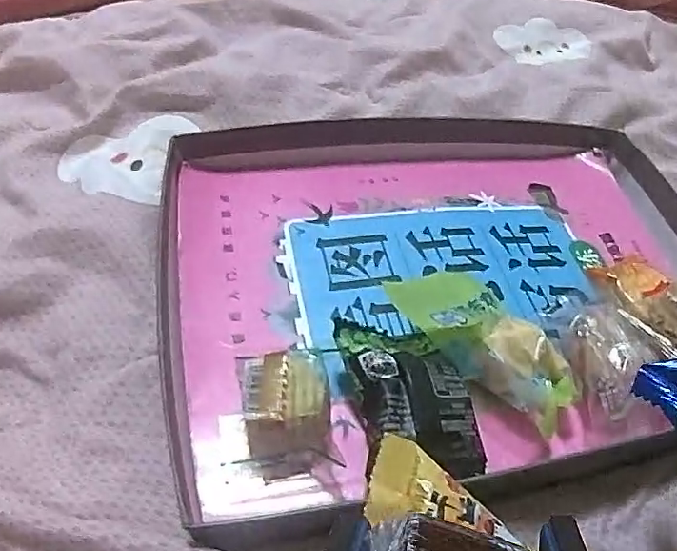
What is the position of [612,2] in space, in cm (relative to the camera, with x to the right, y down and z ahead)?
(38.5, -43.6, 75.9)

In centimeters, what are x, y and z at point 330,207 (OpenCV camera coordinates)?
(-0.5, -3.9, 33.5)

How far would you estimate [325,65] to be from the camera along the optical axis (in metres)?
0.43

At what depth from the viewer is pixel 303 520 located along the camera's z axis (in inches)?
7.26

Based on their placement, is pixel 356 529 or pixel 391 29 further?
pixel 391 29

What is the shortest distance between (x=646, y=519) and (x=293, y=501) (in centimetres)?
15.4

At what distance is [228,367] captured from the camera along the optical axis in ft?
0.84

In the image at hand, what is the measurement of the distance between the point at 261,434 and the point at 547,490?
0.12 metres

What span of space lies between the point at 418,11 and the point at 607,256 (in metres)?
0.31

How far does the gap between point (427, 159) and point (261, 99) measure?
122 mm

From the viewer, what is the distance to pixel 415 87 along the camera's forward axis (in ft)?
1.35

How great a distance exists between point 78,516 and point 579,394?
213 millimetres

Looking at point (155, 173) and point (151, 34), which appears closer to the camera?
point (155, 173)

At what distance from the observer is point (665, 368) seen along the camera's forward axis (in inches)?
5.58

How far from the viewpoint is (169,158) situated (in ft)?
1.02

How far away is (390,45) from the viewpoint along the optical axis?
17.72 inches

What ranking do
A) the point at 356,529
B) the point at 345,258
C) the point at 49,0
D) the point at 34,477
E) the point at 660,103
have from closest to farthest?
1. the point at 356,529
2. the point at 34,477
3. the point at 345,258
4. the point at 660,103
5. the point at 49,0

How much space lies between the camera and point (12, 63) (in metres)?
0.39

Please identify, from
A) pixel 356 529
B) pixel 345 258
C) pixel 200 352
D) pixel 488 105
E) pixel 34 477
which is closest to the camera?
pixel 356 529

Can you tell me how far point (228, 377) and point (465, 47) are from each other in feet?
1.15

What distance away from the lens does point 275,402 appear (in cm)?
21.7

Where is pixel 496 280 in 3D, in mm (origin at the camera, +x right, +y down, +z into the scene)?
(83, 2, 302)

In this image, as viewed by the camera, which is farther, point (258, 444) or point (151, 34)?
point (151, 34)
